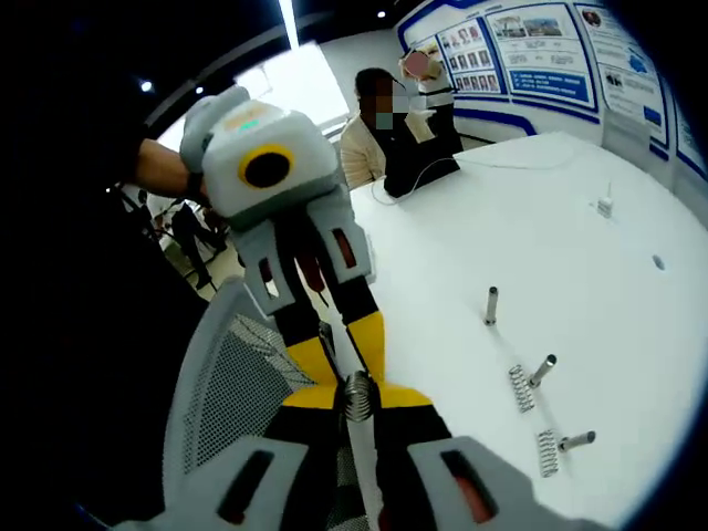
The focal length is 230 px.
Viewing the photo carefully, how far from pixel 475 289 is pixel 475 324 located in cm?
5.8

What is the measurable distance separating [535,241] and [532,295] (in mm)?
119

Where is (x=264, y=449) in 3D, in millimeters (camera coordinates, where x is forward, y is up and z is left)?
(47, -49, 26)

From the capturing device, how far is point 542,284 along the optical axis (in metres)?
0.248

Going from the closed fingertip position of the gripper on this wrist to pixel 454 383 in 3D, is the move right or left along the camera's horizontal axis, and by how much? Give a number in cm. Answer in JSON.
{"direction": "right", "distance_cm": 10.0}

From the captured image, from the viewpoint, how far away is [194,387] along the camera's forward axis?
16.3 centimetres

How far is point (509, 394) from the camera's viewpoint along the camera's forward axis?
181 millimetres

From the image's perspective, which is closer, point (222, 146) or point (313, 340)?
point (222, 146)

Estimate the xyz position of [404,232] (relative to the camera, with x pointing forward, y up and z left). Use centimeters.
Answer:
(44.6, 8.1, -9.1)

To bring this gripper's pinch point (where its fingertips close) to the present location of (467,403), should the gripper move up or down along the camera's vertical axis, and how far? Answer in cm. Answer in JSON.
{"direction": "down", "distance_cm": 7.3}

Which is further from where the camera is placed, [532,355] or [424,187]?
[424,187]

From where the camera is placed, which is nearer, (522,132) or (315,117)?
(522,132)

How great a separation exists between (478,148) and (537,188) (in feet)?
1.181

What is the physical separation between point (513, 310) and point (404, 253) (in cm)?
21.0

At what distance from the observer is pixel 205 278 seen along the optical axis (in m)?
2.277

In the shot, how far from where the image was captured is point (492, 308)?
228 mm

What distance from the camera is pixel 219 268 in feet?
8.911

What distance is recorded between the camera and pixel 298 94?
10.015 feet

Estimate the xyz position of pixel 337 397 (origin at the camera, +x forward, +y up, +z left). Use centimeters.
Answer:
(8.9, -5.3, 0.9)

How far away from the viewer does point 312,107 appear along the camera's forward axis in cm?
324.4

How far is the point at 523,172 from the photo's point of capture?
46.1 cm

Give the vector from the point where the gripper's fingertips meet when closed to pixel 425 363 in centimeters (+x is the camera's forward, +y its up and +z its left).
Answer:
(12.3, -4.2, -7.4)

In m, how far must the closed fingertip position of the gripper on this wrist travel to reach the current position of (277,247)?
0.097

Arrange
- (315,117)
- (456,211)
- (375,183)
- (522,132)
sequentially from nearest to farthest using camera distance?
(456,211)
(375,183)
(522,132)
(315,117)

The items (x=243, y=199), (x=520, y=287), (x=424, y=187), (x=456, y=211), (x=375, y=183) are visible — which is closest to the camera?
(x=243, y=199)

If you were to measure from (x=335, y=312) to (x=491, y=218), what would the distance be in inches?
13.14

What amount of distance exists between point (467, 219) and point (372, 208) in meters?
0.245
